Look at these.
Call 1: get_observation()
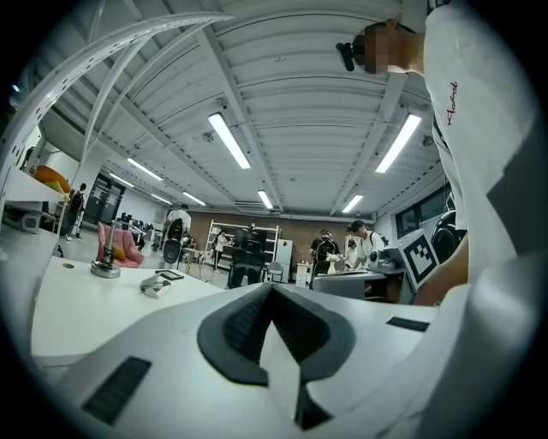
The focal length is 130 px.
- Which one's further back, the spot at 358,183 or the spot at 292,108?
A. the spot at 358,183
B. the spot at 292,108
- A
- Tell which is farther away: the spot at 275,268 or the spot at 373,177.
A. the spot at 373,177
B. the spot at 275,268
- B
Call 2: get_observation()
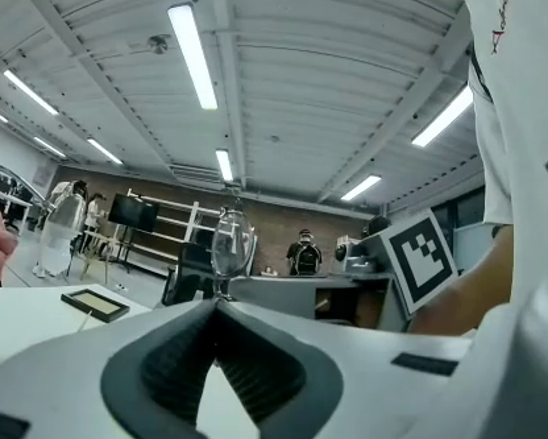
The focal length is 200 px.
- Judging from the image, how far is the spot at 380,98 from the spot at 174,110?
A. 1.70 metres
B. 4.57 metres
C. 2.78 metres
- C
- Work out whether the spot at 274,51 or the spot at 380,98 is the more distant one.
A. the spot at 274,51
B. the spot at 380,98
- B
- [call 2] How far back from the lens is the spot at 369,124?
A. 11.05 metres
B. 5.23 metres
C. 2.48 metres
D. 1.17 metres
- C
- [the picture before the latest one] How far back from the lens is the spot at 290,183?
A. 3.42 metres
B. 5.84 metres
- A
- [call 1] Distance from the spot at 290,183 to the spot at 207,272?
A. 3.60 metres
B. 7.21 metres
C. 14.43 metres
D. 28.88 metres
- A
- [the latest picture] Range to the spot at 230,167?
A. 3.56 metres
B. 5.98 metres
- A
